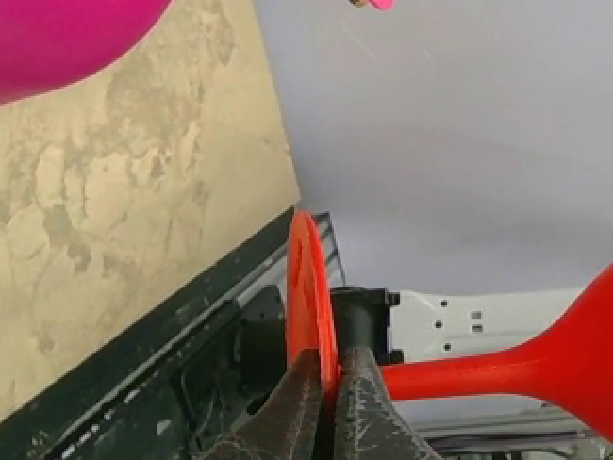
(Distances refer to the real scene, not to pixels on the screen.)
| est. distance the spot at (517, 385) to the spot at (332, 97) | 71.1cm |
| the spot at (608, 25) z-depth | 72.8cm |
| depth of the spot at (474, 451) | 89.1cm |
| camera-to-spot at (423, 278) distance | 88.7cm |
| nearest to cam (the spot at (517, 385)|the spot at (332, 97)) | The spot at (517, 385) |
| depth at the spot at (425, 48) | 80.1cm |
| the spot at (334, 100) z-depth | 85.4cm |
